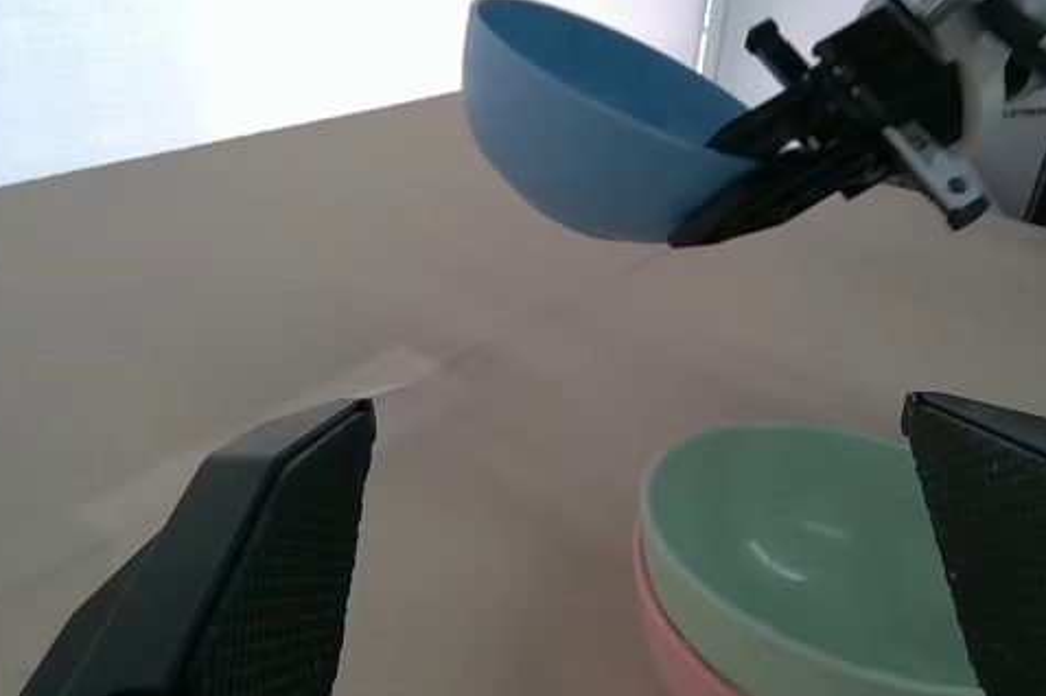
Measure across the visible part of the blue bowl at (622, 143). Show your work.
Actual span ~ 9.9 cm
Endpoints: (465, 69), (718, 188)
Apparent span = sqrt((718 - 465)**2 + (188 - 69)**2) = 280 px
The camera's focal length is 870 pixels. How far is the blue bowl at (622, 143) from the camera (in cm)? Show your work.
Distance = focal length * actual span / apparent span = 870 * 9.9 / 280 = 30.8 cm
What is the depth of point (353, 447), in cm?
9.1
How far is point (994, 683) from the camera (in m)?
0.082
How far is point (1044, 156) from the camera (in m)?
0.771
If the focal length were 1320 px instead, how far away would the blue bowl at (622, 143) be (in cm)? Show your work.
Distance = focal length * actual span / apparent span = 1320 * 9.9 / 280 = 46.7 cm
